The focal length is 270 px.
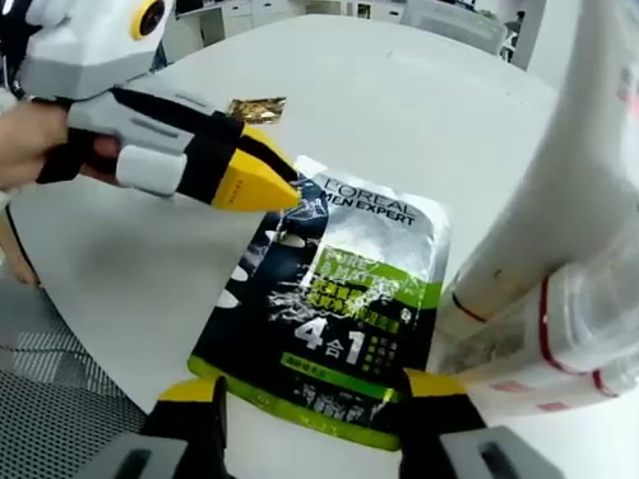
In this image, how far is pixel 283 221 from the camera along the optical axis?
16.7 centimetres

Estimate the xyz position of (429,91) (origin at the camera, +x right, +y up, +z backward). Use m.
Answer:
(0.151, 0.208, -0.308)

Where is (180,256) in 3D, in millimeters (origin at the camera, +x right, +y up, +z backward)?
(-89, -10, -155)

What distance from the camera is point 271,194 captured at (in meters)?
0.134

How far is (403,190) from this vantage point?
188 mm

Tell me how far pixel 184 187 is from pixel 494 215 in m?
0.211

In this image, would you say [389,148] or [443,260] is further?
[389,148]

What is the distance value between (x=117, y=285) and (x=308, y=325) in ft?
0.433

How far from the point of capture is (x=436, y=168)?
0.205m

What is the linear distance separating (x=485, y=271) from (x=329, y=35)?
650mm

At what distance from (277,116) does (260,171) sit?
5.96 inches

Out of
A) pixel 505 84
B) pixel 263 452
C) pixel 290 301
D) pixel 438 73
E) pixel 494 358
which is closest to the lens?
pixel 494 358

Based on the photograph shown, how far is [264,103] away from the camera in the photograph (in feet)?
0.878

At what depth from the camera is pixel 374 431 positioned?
0.098 metres

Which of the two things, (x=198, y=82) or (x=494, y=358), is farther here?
(x=198, y=82)

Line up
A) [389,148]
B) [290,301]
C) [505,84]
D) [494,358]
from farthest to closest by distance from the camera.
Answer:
[505,84] > [389,148] > [290,301] > [494,358]

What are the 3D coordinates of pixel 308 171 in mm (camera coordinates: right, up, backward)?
(-8, 51, -195)

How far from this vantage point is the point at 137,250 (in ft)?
0.518

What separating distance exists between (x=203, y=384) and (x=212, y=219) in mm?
113

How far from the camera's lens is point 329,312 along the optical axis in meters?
0.132

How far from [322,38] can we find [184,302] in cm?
59.3

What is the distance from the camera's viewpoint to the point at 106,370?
0.109m

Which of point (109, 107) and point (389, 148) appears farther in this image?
point (389, 148)
